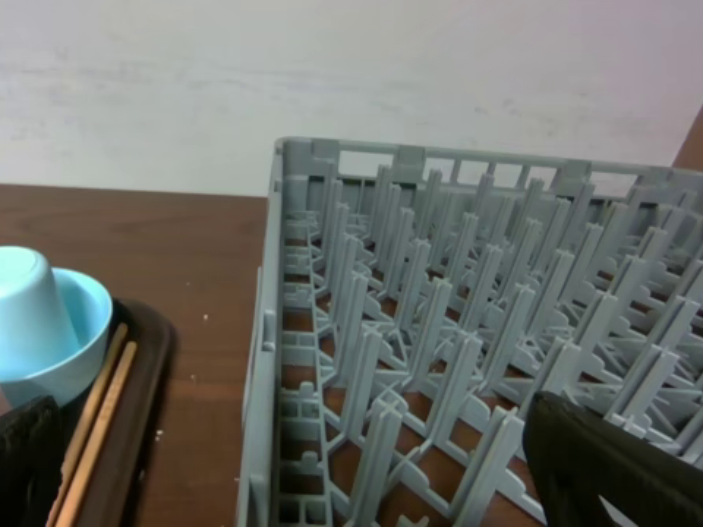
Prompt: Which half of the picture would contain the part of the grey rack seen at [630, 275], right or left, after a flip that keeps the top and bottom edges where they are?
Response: left

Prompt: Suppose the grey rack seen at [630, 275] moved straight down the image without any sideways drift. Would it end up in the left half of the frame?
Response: no

